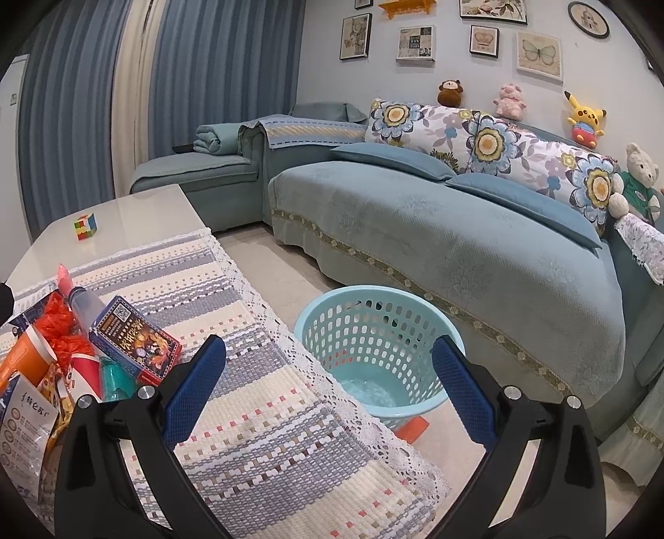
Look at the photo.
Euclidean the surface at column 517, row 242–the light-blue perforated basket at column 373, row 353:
46.5 cm
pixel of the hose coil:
not in view
